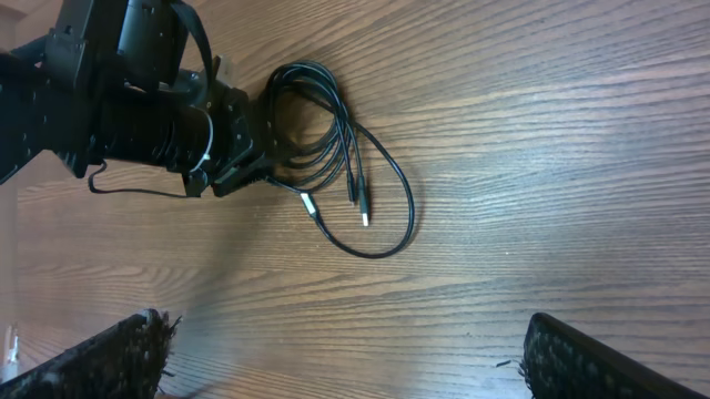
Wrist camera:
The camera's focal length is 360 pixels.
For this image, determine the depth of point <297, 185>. about 16.4 in
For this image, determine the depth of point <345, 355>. about 15.1 in
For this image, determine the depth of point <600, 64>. about 11.1 in
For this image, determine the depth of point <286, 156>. about 14.5 in
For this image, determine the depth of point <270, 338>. about 17.1 in
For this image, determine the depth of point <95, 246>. about 24.6 in
